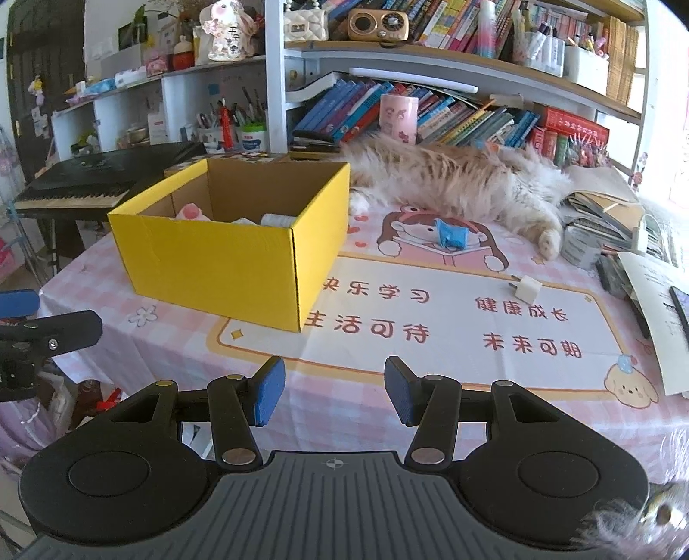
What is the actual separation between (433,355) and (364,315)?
0.09 m

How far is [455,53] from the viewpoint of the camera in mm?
529

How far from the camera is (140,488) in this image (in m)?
0.04

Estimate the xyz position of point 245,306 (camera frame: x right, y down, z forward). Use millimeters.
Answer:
(-89, 19, 318)

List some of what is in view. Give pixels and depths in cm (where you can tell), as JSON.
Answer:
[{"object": "keyboard piano", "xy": [86, 190], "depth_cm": 70.8}, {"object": "long-haired cat", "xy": [465, 181], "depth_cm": 51.6}, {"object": "white plug adapter", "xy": [529, 290], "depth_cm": 35.5}, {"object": "phone", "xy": [683, 308]}]

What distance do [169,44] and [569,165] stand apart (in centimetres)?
129.8

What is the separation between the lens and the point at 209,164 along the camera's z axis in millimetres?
461

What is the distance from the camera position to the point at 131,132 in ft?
3.11

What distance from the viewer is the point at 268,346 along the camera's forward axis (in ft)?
1.01

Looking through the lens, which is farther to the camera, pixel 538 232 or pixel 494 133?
pixel 494 133

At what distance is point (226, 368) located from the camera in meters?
0.29

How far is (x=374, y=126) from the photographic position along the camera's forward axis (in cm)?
73.1

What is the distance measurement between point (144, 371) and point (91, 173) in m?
0.85

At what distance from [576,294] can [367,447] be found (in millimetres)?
372

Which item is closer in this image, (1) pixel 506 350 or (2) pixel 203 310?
(1) pixel 506 350

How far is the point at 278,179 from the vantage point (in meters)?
0.45

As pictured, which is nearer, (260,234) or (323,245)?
(260,234)

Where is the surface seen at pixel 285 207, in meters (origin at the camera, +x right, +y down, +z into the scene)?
(-0.072, -0.120, 0.471)
